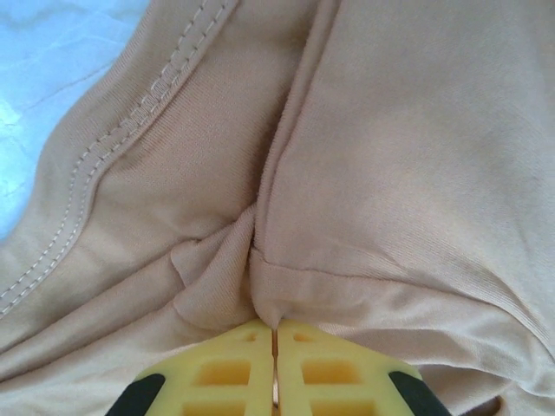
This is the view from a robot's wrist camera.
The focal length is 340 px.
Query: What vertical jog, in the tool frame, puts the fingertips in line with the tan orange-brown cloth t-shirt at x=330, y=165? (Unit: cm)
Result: up 4.7cm
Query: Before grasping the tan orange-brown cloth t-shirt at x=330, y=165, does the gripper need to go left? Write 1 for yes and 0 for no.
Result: 0
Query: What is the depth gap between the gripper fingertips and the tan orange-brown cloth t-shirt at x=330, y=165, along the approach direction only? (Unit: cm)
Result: 0.7cm
